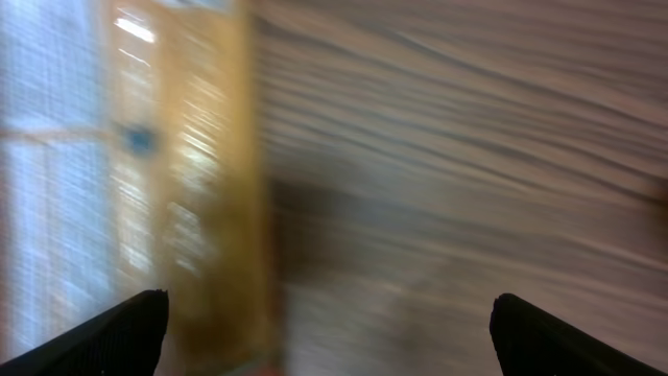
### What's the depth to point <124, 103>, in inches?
It's 5.4 inches away.

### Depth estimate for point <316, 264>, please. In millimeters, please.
It's 135 millimeters away.

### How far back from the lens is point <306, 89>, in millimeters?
140 millimeters, roughly.

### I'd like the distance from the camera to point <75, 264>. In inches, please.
I'd say 5.1 inches.

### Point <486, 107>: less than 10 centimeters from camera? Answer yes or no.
No.

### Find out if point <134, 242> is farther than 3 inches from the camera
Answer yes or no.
Yes.

